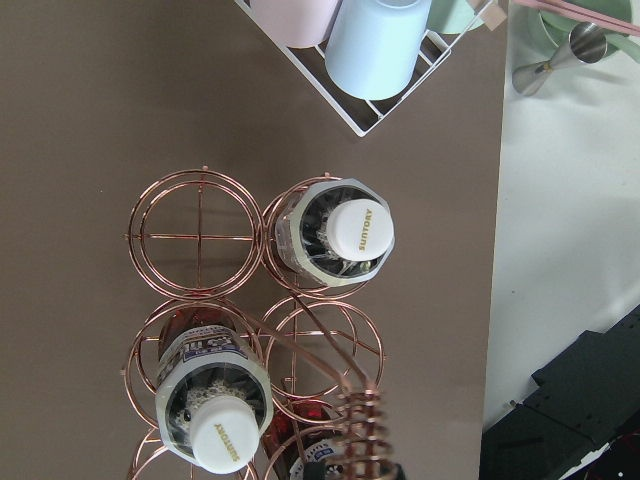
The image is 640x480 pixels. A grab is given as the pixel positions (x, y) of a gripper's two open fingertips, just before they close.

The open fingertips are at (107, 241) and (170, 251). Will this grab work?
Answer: Yes

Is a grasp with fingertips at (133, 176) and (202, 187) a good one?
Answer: No

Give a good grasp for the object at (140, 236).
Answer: [[118, 220], [160, 228]]

